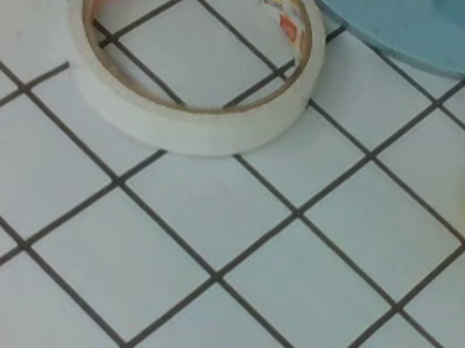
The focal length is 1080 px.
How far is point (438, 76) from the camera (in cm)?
41.9
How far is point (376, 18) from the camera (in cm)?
42.1
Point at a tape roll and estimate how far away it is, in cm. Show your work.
Location: (201, 38)
Opposite edges: (70, 44), (325, 44)
Span in pixels = 325 - 70 = 255 px
Actual span: about 9.0 cm
Depth = focal length * actual span / span in pixels = 1080 * 9.0 / 255 = 38.1 cm
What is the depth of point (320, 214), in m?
0.374
